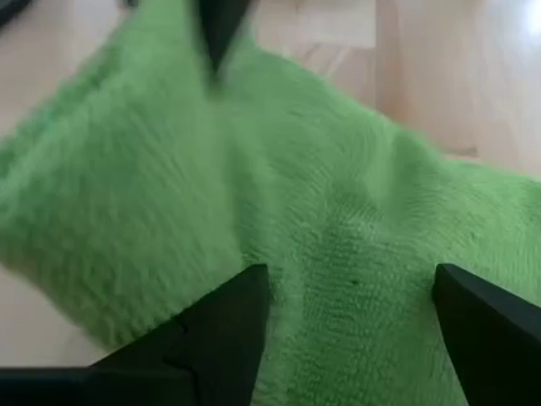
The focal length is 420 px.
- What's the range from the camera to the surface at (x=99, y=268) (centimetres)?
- ~8.8 centimetres
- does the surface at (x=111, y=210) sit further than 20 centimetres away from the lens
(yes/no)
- no
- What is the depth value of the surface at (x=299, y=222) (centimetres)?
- ~12.7 centimetres
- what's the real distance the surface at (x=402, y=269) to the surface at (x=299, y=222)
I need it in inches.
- ~1.3 inches
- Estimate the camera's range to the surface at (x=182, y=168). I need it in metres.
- ~0.096 metres
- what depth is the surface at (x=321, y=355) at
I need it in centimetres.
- ~10.6 centimetres
